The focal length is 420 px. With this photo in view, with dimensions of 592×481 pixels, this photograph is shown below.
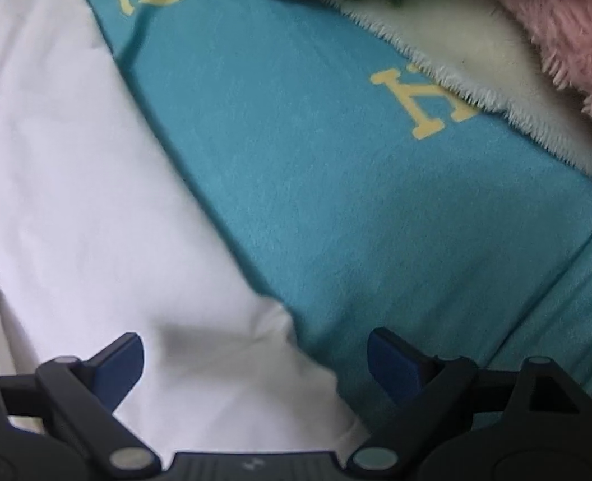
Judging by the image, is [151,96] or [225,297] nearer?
[225,297]

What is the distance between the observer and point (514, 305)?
15.4 centimetres

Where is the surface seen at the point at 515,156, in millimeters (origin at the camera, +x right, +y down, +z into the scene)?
(101, -38, 169)

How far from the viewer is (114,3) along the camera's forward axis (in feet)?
0.777

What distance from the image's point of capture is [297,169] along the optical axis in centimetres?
18.1

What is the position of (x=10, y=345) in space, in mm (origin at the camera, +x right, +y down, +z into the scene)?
(-151, 57, 180)

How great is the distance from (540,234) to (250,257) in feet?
0.417

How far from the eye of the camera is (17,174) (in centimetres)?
19.7

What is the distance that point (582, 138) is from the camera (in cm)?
15.1

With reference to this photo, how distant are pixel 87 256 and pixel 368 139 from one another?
14.0cm

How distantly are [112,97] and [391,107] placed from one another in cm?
14.2

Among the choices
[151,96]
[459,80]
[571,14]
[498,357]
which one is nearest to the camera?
[571,14]

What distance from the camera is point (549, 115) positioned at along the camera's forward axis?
0.152 meters

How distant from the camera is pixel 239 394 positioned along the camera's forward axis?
0.154 m

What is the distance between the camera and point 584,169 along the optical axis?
0.525 feet

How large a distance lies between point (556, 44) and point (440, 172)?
7.6 centimetres

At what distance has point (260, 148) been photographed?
187mm

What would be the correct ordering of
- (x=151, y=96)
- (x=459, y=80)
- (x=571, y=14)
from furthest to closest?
(x=151, y=96), (x=459, y=80), (x=571, y=14)

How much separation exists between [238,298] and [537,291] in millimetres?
125

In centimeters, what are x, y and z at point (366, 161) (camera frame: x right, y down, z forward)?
(3.1, -3.4, 17.7)

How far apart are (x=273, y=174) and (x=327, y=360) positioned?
8.3 cm

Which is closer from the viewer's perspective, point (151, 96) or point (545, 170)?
point (545, 170)

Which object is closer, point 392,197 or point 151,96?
point 392,197
